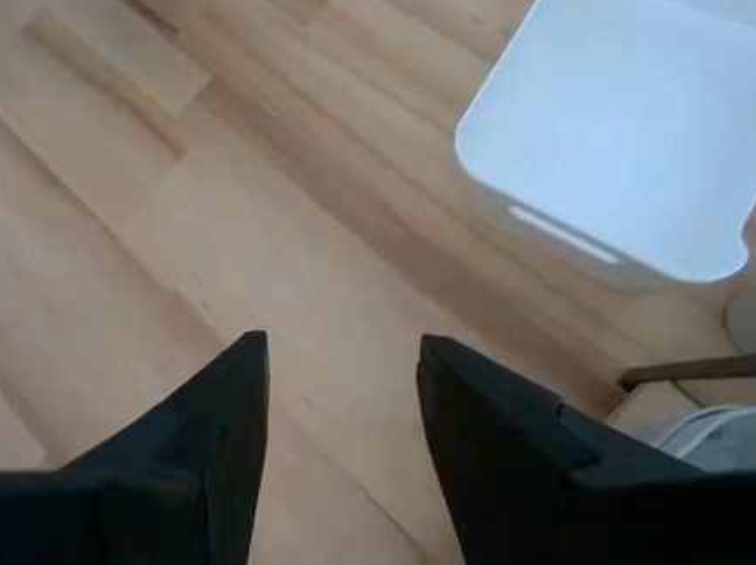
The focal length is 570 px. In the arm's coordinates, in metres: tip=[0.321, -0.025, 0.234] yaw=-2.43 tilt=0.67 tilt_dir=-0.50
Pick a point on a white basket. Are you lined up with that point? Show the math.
White basket: pixel (636, 117)
Where the gripper would land, going straight down: (427, 388)
Gap right in the picture ≈ 0.134 m
Gap up in the picture ≈ 0.159 m
Picture right, in the arm's axes = (cos(yaw), sin(yaw)) = (cos(-2.43), sin(-2.43)) = (-0.757, -0.653)
Picture up, in the arm's axes = (-sin(yaw), cos(yaw)) = (0.653, -0.757)
Move = gap right * picture right + gap up * picture up = 0.134 * (-0.757, -0.653) + 0.159 * (0.653, -0.757) = (0.002, -0.208) m
Target = tip + move = (0.321, -0.025) + (0.002, -0.208) = (0.323, -0.233) m
Length of the move = sqrt(0.002^2 + (-0.208)^2) = 0.208 m
Lined up (within 0.02 m)? 0.208 >= 0.02, so no
